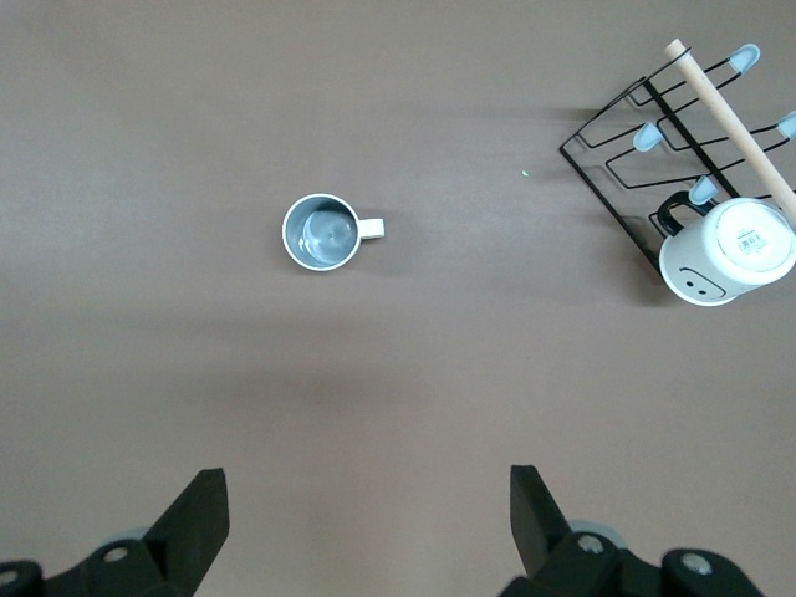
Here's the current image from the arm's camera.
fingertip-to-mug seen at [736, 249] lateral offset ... 0.323 metres right
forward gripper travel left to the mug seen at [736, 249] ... 0.284 metres
